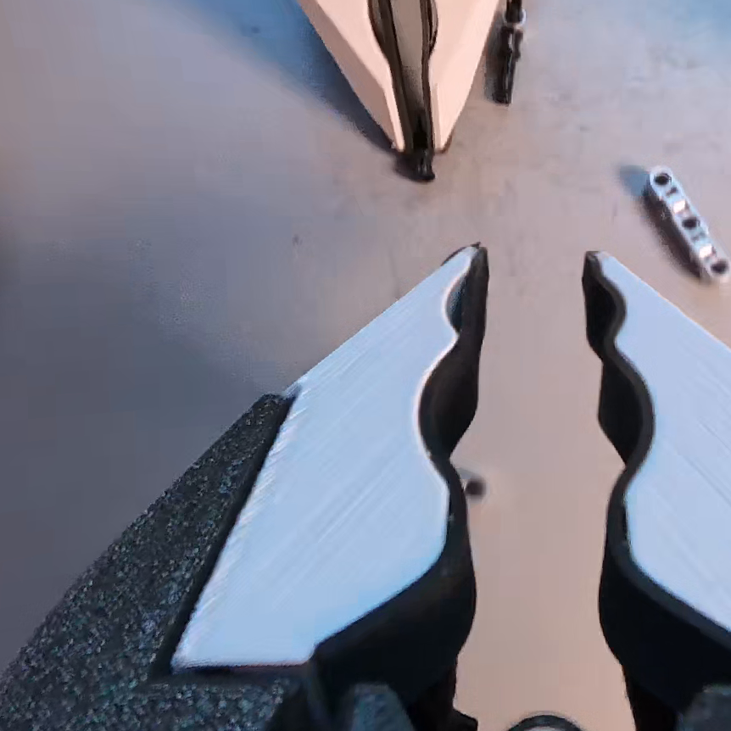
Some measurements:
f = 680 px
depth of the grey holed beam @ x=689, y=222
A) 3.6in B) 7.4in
B
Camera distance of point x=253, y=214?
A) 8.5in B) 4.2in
A
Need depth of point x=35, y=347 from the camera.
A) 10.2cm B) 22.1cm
B
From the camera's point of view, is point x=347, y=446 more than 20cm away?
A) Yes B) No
B
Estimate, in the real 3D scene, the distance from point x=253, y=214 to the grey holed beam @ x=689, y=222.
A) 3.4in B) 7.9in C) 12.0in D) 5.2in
D
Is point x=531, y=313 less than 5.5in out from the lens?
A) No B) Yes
A
